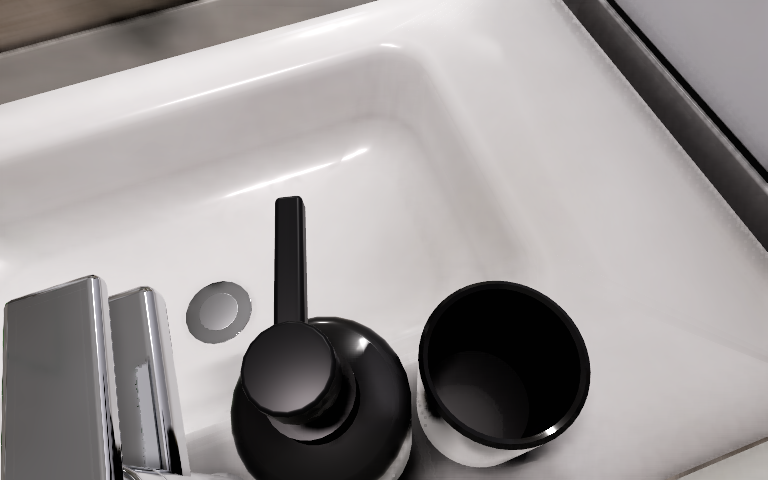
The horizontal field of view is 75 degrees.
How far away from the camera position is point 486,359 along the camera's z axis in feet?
1.036

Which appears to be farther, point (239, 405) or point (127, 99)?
point (127, 99)

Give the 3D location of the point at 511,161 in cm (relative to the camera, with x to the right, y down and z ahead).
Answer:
(10.0, -6.2, 39.1)

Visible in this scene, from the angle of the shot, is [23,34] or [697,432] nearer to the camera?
[697,432]

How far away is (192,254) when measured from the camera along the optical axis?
1.572 ft

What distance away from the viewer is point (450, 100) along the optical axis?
16.87 inches

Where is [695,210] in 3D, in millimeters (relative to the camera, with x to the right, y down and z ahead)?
(227, -21, 362)

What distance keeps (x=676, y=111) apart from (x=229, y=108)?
0.392 metres

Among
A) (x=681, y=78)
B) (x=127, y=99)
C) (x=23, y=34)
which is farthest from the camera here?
(x=23, y=34)

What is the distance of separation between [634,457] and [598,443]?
20 mm

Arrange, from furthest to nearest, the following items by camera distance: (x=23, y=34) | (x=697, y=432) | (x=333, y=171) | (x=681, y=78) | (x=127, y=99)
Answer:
(x=23, y=34)
(x=333, y=171)
(x=127, y=99)
(x=681, y=78)
(x=697, y=432)

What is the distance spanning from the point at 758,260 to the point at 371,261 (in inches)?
11.63

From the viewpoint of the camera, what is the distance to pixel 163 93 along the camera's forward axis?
17.50 inches

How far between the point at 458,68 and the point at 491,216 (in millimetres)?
142

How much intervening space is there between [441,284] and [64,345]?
31.2 centimetres

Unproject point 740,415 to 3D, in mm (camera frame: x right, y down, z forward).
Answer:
(212, 104, 297)

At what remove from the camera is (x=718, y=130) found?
391mm

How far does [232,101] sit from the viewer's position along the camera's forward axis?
1.492 ft

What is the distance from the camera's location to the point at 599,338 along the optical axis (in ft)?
1.057

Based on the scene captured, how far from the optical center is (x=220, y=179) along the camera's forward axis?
1.637ft

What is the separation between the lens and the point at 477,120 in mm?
412

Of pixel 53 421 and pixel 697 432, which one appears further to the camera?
pixel 697 432

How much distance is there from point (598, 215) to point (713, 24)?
161 millimetres
